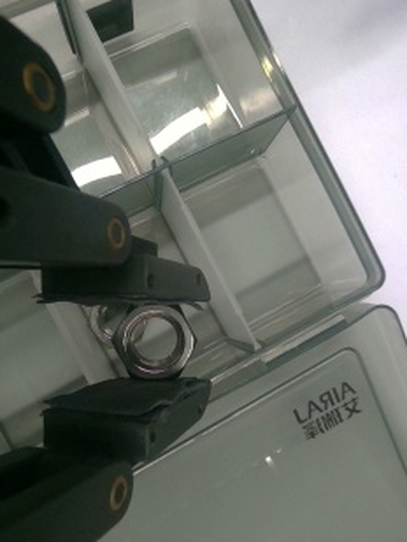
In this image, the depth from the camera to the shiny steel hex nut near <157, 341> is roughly 5.9 inches.
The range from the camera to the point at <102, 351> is 5.9 inches.
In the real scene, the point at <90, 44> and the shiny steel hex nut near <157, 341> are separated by 4.1 inches, point to point.
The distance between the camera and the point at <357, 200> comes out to 6.8 inches.
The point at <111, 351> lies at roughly 5.9 inches from the camera.
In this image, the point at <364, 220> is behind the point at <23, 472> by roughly 4.3 inches.
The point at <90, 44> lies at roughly 5.1 inches from the camera.
